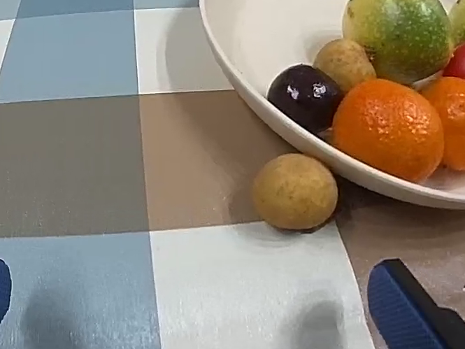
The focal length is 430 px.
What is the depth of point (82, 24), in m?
0.24
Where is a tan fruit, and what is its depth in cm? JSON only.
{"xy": [295, 191], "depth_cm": 14.6}
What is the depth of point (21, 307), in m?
0.14
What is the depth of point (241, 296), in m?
0.14
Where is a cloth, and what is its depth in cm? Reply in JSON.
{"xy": [61, 131], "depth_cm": 18.9}
